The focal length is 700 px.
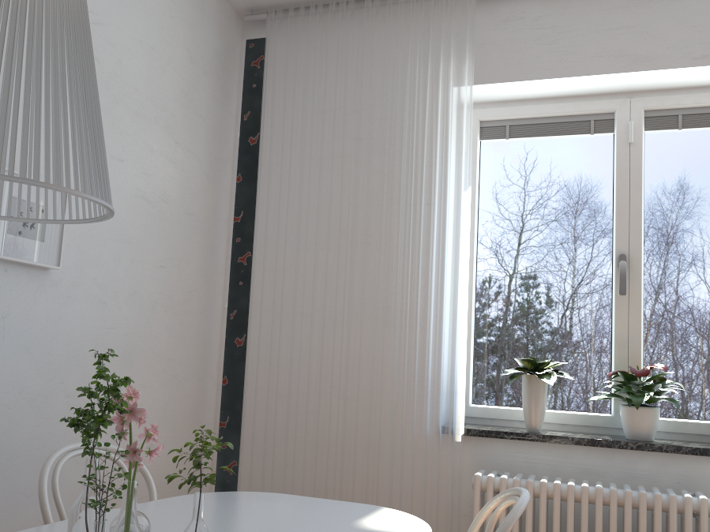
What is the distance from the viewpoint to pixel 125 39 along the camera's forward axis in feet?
8.86

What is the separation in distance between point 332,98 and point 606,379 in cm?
177

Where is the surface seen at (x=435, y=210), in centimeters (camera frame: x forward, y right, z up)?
(308, 35, 24)

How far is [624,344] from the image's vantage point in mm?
3013

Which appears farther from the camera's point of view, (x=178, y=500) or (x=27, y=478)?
(x=27, y=478)

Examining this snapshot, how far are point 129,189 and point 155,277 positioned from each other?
388 mm

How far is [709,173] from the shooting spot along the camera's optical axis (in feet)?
9.99

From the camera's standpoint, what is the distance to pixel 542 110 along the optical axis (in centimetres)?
327

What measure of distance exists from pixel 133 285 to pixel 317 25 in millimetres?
1530

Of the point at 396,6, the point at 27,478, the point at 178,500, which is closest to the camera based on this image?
the point at 178,500

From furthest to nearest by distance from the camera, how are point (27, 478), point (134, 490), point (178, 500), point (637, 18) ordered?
point (637, 18), point (27, 478), point (178, 500), point (134, 490)

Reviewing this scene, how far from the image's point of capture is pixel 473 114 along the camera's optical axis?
337 cm

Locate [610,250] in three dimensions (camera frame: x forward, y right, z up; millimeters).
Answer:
(3124, 1133, 68)

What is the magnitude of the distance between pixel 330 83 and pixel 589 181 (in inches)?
50.1

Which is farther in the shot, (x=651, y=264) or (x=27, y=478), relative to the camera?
(x=651, y=264)

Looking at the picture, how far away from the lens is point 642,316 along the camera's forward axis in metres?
3.02

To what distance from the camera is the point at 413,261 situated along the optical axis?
10.0 ft

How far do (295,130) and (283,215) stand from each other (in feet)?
1.34

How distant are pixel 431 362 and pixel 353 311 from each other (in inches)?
16.4

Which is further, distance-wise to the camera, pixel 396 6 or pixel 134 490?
pixel 396 6

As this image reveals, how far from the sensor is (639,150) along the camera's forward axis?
3.11m

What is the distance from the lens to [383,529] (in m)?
1.76

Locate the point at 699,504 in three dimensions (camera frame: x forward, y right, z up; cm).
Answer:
(248, 122, -85)
